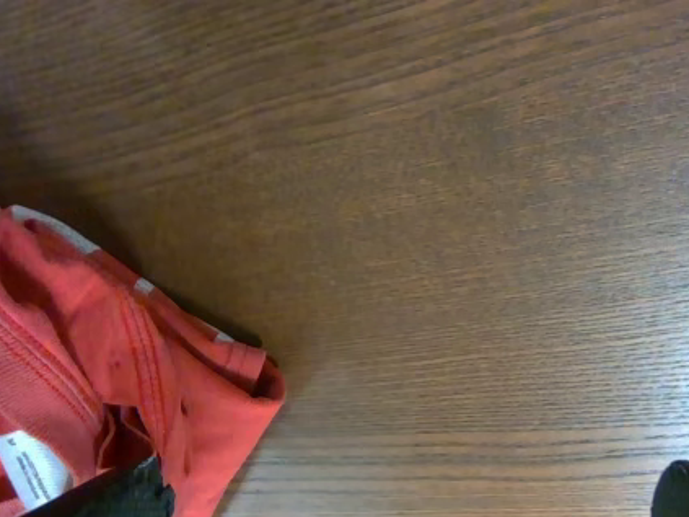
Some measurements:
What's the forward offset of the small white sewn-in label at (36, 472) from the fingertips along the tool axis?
7.2 centimeters
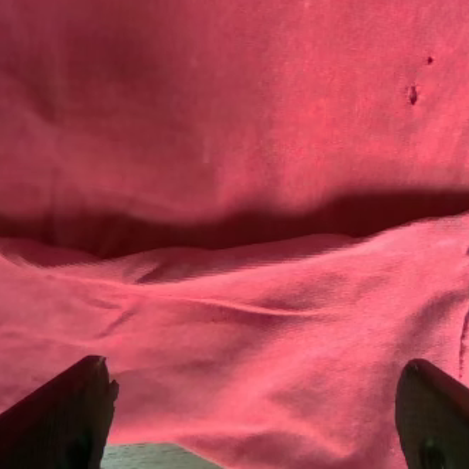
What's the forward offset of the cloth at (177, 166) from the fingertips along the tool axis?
8.3 centimeters
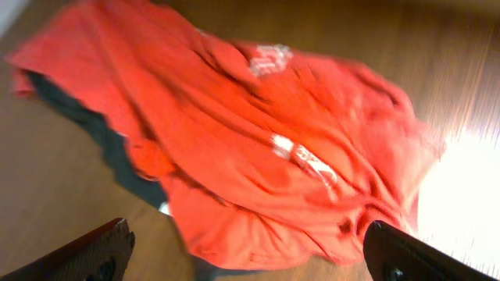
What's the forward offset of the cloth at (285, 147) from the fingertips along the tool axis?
17.0 centimeters
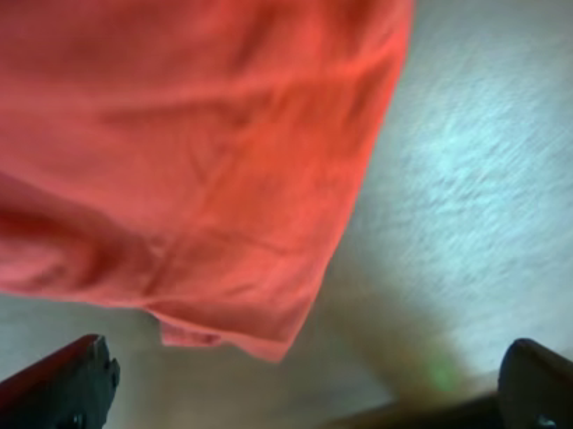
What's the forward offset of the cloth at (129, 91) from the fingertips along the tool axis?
9.1 centimeters
